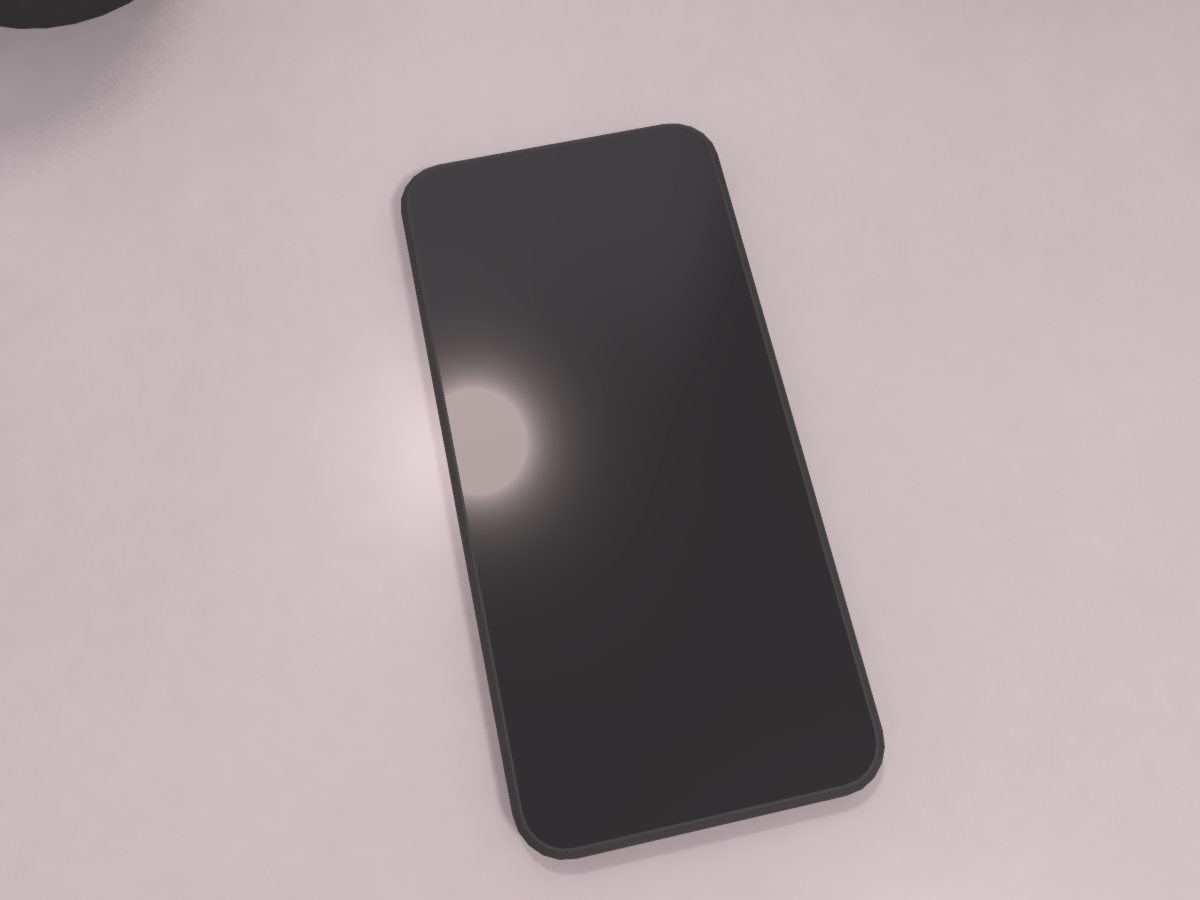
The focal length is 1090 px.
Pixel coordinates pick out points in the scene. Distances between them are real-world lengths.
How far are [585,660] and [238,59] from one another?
0.16m

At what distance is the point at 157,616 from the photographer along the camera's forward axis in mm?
216

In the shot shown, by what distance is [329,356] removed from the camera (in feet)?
0.76

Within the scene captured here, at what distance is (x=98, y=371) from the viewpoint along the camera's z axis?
0.23 metres

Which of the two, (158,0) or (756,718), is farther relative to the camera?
(158,0)

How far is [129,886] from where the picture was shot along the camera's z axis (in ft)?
0.66

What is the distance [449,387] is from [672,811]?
9.3 centimetres

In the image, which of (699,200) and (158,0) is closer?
(699,200)

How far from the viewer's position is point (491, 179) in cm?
23.7

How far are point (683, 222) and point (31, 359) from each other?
0.14 metres

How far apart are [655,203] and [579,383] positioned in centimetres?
4.5

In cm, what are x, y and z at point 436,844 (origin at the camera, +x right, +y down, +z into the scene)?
(-3.0, 7.3, 20.4)

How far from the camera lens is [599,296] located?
9.02 inches

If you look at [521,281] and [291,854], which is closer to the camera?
[291,854]

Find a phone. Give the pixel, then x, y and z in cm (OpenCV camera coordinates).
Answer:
[632, 496], at (0.6, 0.9, 21.6)

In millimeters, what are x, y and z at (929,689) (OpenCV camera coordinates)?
(64, 47, 214)

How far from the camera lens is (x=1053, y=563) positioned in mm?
222

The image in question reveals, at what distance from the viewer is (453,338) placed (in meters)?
0.23
